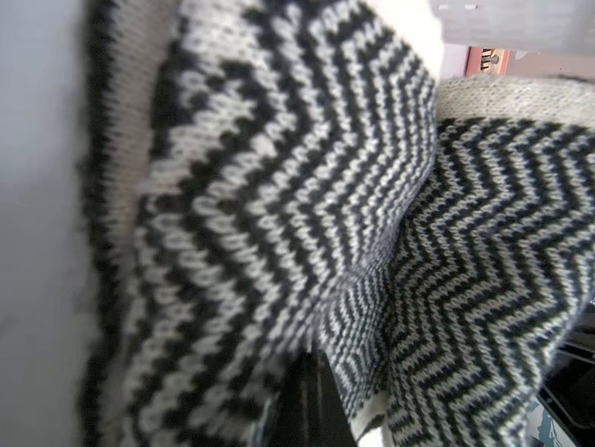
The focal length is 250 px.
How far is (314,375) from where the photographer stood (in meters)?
0.079

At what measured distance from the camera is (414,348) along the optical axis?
0.113m

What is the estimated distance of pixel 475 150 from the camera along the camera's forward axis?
0.092m

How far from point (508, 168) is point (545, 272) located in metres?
0.036

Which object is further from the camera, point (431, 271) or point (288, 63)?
point (431, 271)

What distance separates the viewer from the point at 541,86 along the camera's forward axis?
3.22 inches

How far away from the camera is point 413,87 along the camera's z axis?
78 millimetres

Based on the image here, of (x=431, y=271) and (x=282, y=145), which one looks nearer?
(x=282, y=145)

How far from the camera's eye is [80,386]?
6.2cm

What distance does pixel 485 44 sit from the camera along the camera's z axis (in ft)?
0.469

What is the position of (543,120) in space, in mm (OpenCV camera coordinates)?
(86, -34, 83)

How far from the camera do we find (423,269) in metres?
0.112

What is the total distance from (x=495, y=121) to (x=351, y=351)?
0.105 m

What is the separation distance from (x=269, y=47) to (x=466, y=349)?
0.389 feet

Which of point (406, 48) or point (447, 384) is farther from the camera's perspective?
point (447, 384)

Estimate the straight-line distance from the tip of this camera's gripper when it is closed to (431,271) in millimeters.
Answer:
64

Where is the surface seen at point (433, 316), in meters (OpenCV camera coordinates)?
(0.060, 0.038, 0.107)

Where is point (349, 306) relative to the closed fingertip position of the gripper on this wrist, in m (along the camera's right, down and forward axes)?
(0.017, -0.016, 0.009)

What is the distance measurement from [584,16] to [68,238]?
0.230 meters

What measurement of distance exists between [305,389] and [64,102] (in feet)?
0.280

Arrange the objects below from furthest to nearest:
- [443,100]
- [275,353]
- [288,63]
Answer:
[443,100] > [275,353] > [288,63]

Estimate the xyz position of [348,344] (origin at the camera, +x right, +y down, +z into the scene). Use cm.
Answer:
(2.3, 5.0, 11.1)

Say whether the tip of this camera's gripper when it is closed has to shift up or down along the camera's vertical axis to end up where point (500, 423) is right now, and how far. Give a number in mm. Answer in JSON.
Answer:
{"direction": "down", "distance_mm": 23}

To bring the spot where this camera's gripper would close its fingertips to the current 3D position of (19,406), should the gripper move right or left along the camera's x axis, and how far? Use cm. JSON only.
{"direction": "left", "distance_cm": 6.2}

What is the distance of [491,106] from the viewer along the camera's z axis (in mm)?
89

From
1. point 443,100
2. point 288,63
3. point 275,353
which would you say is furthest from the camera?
point 443,100

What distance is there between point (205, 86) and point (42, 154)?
0.034 meters
